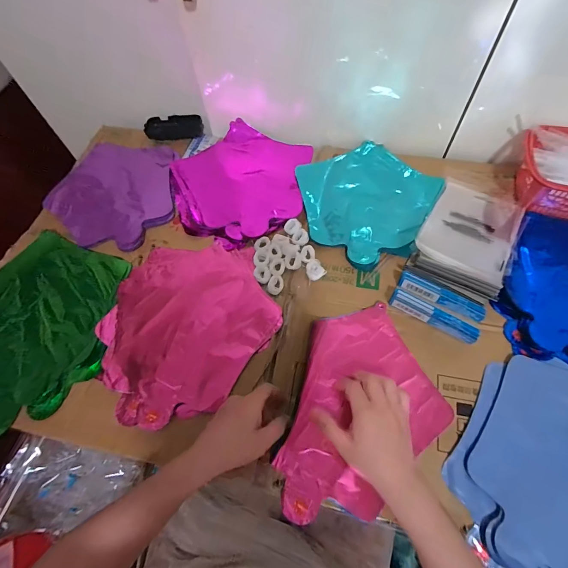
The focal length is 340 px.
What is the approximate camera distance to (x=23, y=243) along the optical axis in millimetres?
563

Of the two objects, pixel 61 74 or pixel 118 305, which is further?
pixel 61 74

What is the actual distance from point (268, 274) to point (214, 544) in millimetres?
382

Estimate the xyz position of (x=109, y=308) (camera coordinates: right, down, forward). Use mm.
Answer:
(-258, 36, 494)

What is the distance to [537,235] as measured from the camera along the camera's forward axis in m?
0.514

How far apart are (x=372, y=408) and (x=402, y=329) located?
13.6 cm

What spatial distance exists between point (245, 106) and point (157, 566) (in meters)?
0.761

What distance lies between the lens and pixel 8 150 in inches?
34.40

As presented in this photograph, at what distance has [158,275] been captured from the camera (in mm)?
510

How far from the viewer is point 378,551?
473 millimetres

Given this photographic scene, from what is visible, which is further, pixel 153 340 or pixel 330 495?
pixel 153 340

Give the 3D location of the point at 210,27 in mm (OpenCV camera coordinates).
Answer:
(-114, -399, 522)

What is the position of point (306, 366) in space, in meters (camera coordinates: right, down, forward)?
(0.030, 0.110, 0.445)

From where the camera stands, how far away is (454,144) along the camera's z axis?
0.617 metres

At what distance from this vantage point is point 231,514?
0.480 m

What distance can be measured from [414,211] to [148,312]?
438 millimetres

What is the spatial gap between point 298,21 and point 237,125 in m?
0.198

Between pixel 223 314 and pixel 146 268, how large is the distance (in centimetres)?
15.2

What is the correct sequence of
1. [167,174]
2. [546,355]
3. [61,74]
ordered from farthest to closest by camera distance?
[61,74], [167,174], [546,355]

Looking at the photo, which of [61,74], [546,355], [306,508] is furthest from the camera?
[61,74]

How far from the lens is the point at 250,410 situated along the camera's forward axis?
368 mm

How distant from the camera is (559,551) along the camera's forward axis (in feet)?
1.243

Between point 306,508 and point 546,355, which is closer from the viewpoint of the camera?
point 306,508
